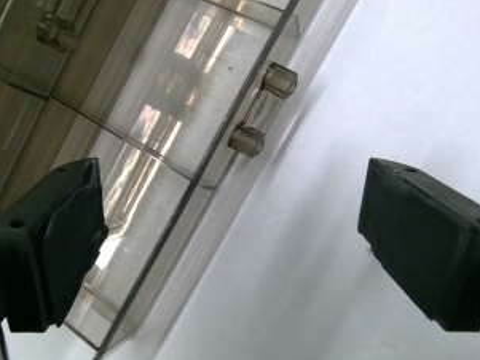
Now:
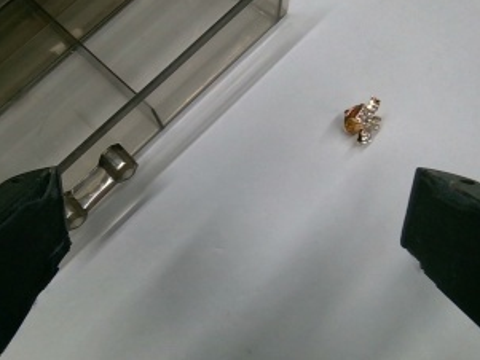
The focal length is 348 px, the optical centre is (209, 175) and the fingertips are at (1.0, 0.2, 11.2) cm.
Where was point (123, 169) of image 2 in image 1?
[289, 84]
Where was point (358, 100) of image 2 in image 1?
out of view
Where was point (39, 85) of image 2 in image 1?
[151, 38]
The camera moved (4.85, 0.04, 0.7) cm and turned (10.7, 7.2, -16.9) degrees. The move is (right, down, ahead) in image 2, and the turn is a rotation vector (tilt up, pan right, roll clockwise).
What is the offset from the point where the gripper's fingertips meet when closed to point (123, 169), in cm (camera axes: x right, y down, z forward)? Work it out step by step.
Match in image 1: (289, 84)
Lens distortion: small
Corrected for the turn = (289, 84) rotated by (-10.7, -7.2, 16.9) degrees = (256, 171)
Disparity in x = 256 − 123 = 133 px
Pixels from centre = 256 − 209 = 47 px
Depth = (focal length × move right − pixels from centre × move ahead) / disparity = (348 × 4.85 − 47 × 0.7) / 133 = (1687.8 − 32.9) / 133 = 1654.9 / 133 = 12.4 cm
Right of the camera = (x − centre x) × depth / focal length = (123 − 209) × 12.4 / 348 = -3.1 cm
Down from the camera = (y − centre y) × depth / focal length = (169 − 175) × 12.4 / 348 = -0.2 cm
From the fingertips = (right, down, depth) − fingertips = (-3.1, -0.2, 12.4) − (1.0, 0.2, 11.2) = (-4.1, -0.4, 1.2) cm
Between the fingers? maybe
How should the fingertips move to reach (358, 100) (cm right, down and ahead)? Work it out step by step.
Match in image 1: out of view, so can't triangulate
Estimated depth ≈ 13.9 cm
Right of the camera = (x − centre x) × depth / focal length = (358 − 209) × 13.9 / 348 = 6.0 cm
Down from the camera = (y − centre y) × depth / focal length = (100 − 175) × 13.9 / 348 = -3.0 cm
From the fingertips = (right, down, depth) − fingertips = (6.0, -3.0, 13.9) − (1.0, 0.2, 11.2) = (5.0, -3.2, 2.7) cm
Between the fingers? no
